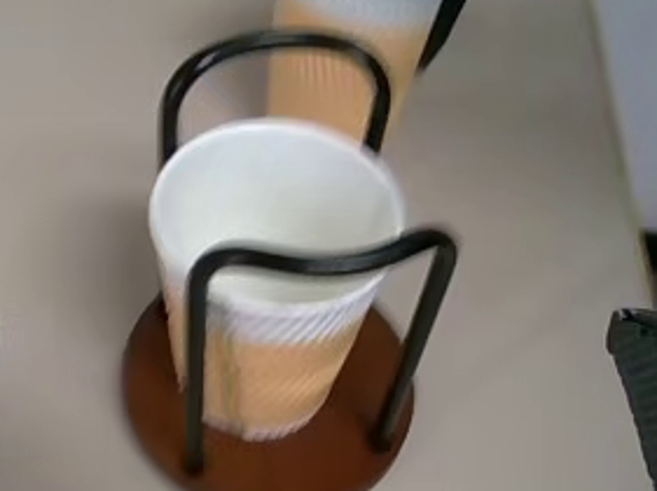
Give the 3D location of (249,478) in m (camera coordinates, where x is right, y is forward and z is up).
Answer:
(-0.026, 0.300, -0.076)

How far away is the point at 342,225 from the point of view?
286mm

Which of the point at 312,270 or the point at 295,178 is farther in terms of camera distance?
the point at 295,178

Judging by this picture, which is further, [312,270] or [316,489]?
[316,489]

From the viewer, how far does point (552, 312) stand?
1.206 ft

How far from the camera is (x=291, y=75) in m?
0.35

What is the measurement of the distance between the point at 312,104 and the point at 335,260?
0.15 m

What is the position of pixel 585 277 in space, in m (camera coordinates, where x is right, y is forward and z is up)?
(0.100, 0.381, -0.013)

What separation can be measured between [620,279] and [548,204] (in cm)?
4.4

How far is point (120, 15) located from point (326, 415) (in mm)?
234

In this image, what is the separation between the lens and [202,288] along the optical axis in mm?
229

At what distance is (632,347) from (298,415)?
0.20 metres

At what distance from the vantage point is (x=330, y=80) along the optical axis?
1.116 feet

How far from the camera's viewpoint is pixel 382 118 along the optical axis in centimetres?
30.1

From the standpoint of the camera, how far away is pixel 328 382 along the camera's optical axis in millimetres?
295

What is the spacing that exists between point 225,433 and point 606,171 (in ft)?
0.70

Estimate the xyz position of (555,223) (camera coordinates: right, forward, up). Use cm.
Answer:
(9.2, 39.8, 0.9)

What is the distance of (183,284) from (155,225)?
0.02 m

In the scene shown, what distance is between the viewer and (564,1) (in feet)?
1.60

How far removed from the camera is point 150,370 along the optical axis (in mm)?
320
